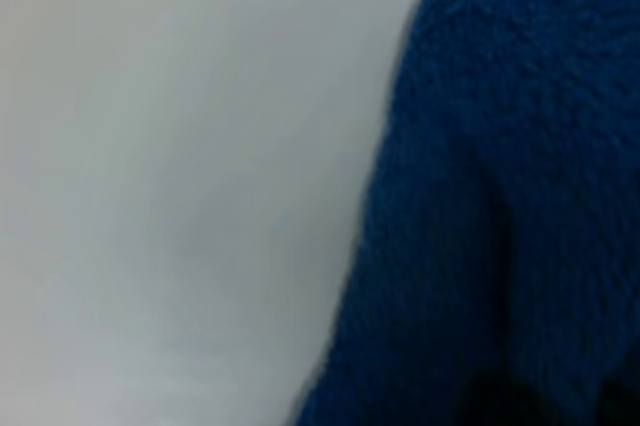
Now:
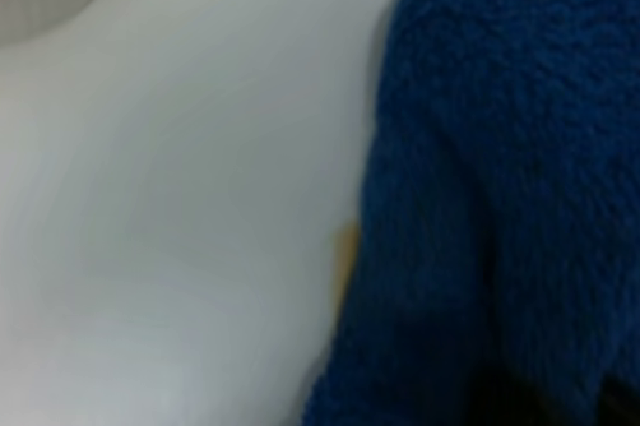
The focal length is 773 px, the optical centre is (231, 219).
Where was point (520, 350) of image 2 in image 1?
moved
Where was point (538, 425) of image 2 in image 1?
on the gripper
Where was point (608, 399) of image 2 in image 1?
on the gripper
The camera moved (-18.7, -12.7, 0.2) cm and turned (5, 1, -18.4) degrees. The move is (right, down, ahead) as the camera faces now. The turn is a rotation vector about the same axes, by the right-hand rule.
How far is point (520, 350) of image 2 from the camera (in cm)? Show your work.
In image 1: it moved, so can't triangulate
Estimated depth ≈ 12.1 cm
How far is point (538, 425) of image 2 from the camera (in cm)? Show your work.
In image 1: it moves with the camera, so can't triangulate
Estimated depth ≈ 10.6 cm
